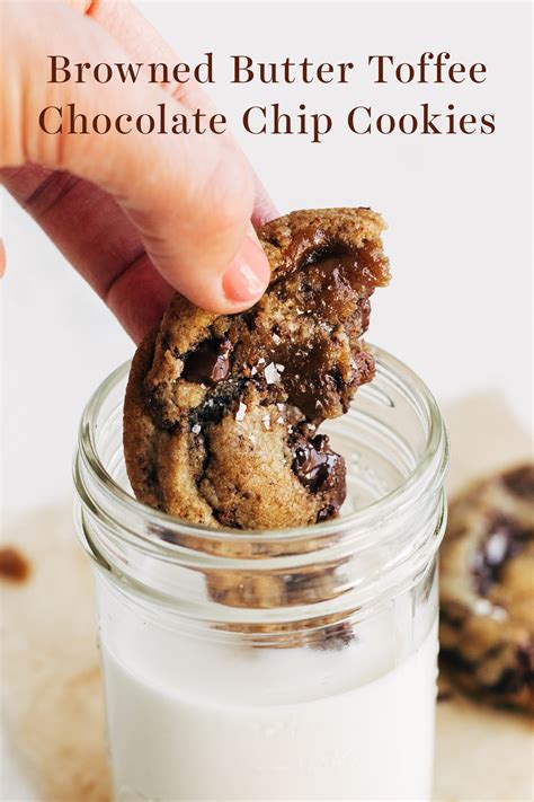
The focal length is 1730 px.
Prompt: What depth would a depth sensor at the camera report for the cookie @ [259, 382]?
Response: 34.4 centimeters

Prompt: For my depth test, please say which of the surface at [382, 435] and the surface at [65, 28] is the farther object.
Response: the surface at [382, 435]

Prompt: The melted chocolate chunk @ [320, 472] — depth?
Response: 35.4 centimeters

